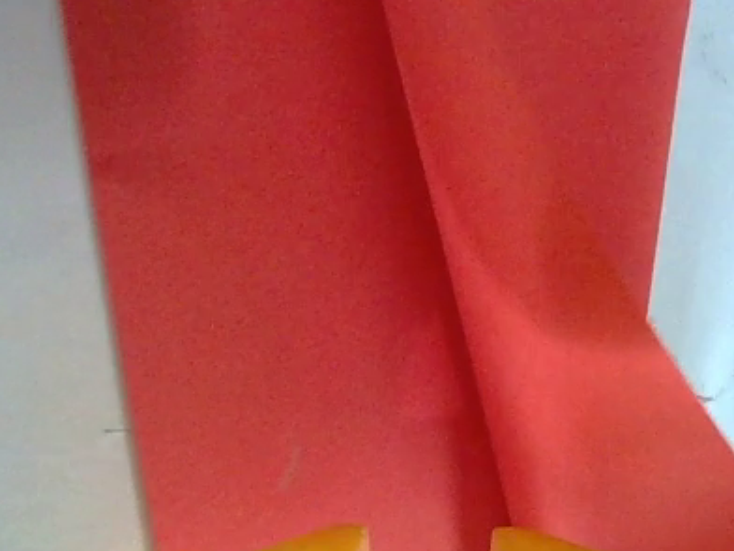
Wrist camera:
Compute the depth of the red paper near (278, 265) in camera coordinates.
=> 9 centimetres
What distance is point (128, 503) from the camera at?
=> 8 centimetres
Which is farther away in this picture, point (152, 319) or point (543, 77)?
=> Point (543, 77)
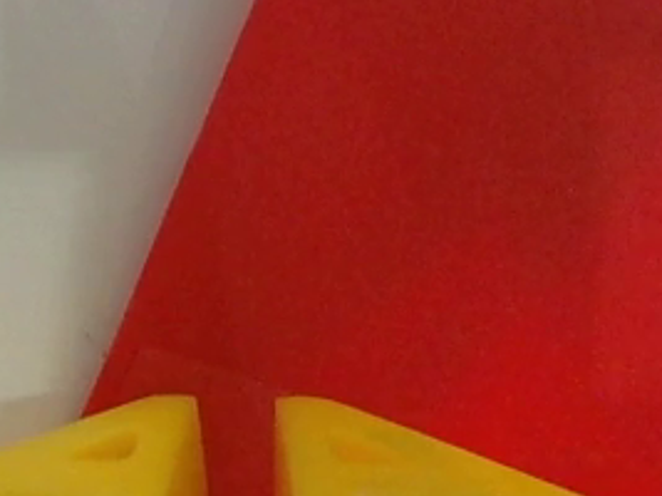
Compute the depth of point (539, 202) in camera coordinates.
=> 11 centimetres
What distance is the paper near (601, 102) from the camera at?
=> 11 centimetres
Which is farther away in this picture, point (564, 75) or point (286, 479)?
=> Point (564, 75)
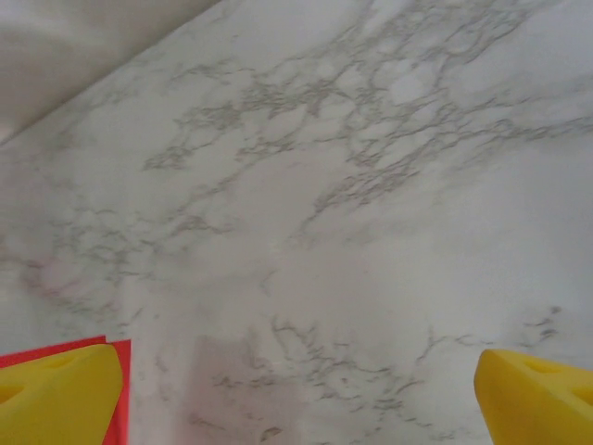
Compute the depth of point (130, 275) in camera coordinates.
=> 31 centimetres
What distance is point (310, 174) from the camera at?
=> 25 centimetres
Which is farther away in this picture, point (372, 205) or point (566, 412)?
=> Point (372, 205)
